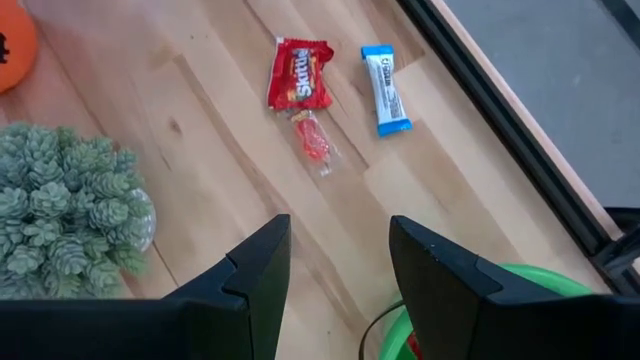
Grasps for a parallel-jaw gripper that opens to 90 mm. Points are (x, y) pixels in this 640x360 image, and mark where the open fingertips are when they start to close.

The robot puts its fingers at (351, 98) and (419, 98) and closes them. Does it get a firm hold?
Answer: Yes

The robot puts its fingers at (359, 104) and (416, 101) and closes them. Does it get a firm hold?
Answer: Yes

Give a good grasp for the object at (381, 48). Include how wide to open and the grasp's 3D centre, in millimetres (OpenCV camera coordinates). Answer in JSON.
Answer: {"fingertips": [[361, 94], [404, 87]], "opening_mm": 45, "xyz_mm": [68, -90, 338]}

